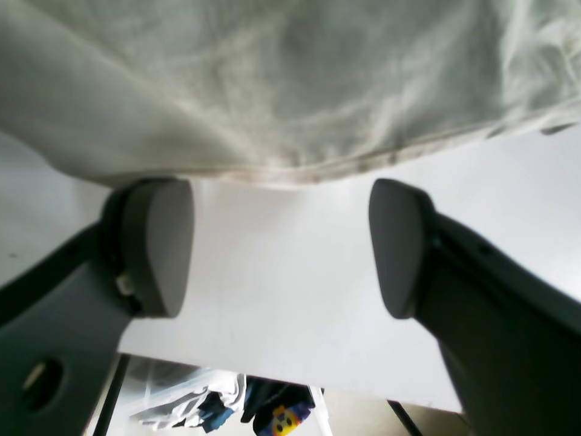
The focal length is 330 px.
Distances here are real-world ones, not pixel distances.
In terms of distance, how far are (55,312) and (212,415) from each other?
98.4cm

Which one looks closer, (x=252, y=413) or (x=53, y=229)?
(x=53, y=229)

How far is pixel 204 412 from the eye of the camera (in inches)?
34.14

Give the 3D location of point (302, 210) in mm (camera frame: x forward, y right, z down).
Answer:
(161, 6, -4)

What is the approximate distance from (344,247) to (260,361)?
73 mm

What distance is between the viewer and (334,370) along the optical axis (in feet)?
0.601

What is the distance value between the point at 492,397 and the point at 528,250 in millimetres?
177

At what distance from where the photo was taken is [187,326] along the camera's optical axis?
0.520 ft

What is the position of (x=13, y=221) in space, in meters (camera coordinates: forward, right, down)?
(0.135, -0.117, 0.002)

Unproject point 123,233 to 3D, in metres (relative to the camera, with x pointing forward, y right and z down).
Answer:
(0.074, -0.038, 0.004)

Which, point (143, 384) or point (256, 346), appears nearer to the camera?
point (256, 346)

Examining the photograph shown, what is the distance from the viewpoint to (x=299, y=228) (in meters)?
0.162

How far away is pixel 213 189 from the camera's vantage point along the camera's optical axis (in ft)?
0.497

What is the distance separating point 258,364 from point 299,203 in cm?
8.6

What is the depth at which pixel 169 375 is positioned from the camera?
0.785 metres

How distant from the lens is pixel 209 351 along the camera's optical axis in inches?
6.44

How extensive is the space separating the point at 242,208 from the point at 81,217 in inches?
2.69

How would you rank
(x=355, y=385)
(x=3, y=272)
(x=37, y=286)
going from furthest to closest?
1. (x=355, y=385)
2. (x=3, y=272)
3. (x=37, y=286)

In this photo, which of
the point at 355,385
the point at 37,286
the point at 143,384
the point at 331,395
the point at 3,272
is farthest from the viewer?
the point at 331,395

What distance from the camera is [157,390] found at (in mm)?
758

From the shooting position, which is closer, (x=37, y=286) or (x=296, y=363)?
(x=37, y=286)

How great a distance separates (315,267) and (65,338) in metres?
0.118

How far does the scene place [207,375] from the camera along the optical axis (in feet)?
2.571
